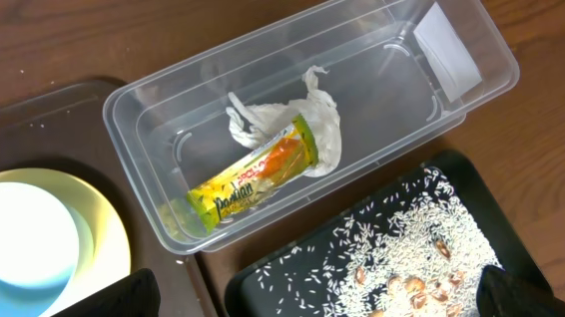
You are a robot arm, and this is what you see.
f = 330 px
- Which way to the black tray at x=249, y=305 from the tool tip, left or right?
a. right
b. left
- b
- Which way to the yellow plate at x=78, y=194 from the tool tip, left or right?
a. left
b. right
- a
- How much does the wrist need to advance for the fingertips to be even with the black tray?
a. 163 mm
b. 294 mm
c. 90 mm
d. 50 mm
- a
- would 410 mm of forward travel leave the gripper short of the yellow plate
a. Yes
b. No
- b
- I want to know the distance between the gripper fingertips and the white tissue.
a. 61 mm
b. 251 mm
c. 157 mm
d. 98 mm
- b
